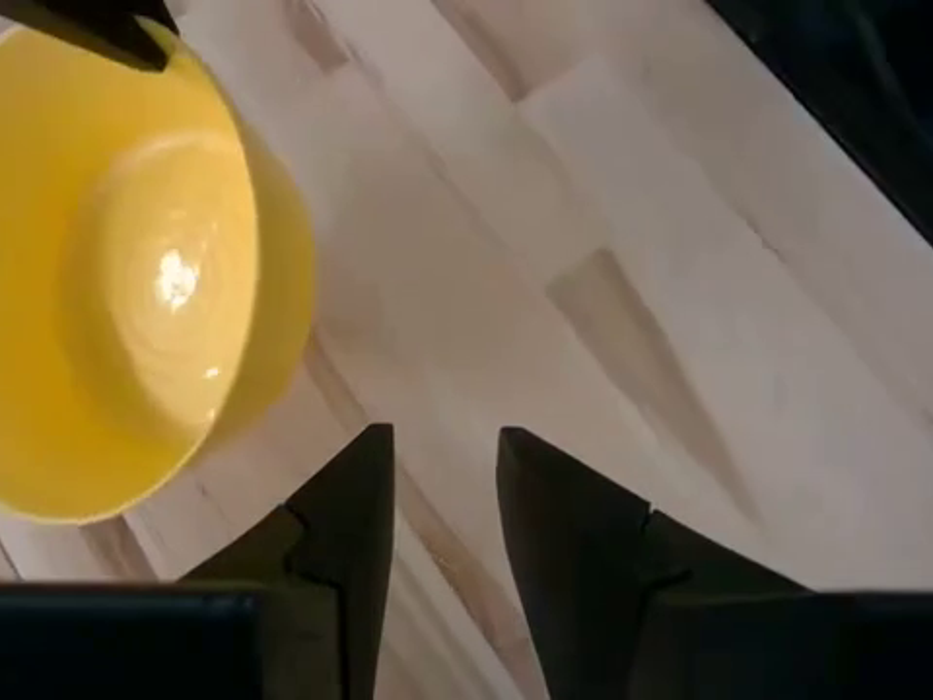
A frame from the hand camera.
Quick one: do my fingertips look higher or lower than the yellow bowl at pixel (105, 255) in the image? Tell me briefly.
The fingertips are lower in the image.
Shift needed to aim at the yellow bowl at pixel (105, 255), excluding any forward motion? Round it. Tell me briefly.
Shift it 4 inches left and 1 inch up.
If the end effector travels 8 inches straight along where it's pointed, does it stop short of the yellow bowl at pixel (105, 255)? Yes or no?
No
